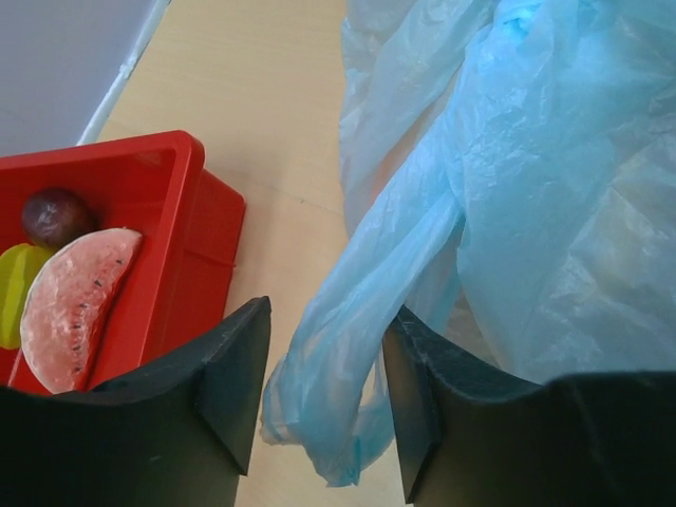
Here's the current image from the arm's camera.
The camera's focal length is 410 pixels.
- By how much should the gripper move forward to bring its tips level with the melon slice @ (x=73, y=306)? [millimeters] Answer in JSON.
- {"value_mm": 105}
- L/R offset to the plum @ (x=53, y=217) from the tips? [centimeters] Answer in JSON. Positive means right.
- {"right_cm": -24.7}
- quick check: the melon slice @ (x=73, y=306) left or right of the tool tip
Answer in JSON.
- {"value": "left"}
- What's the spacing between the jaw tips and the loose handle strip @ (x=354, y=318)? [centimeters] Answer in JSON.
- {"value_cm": 4.0}
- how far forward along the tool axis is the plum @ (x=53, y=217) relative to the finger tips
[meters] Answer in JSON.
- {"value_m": 0.176}
